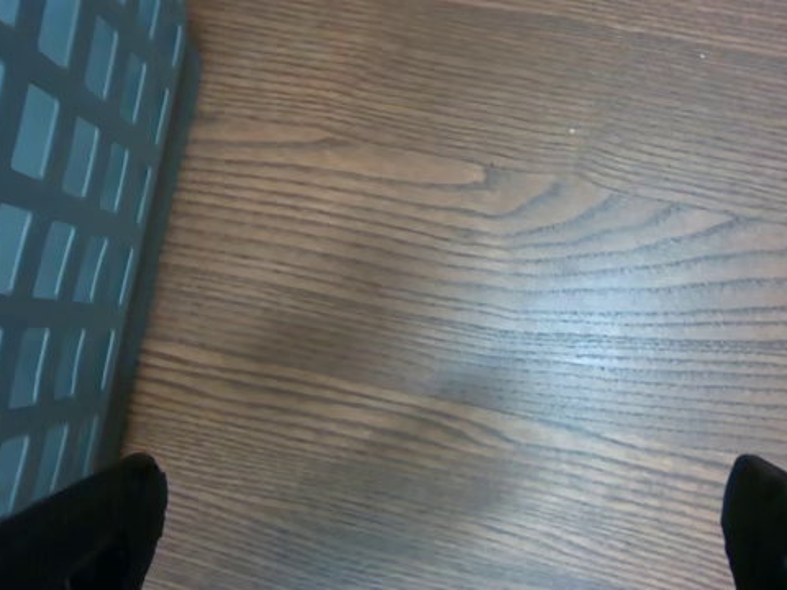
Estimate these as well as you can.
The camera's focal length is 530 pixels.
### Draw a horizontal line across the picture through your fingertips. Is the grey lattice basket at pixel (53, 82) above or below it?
above

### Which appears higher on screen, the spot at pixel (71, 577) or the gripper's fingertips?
the gripper's fingertips

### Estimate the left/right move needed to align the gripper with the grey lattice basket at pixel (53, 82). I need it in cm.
11.8 centimeters left

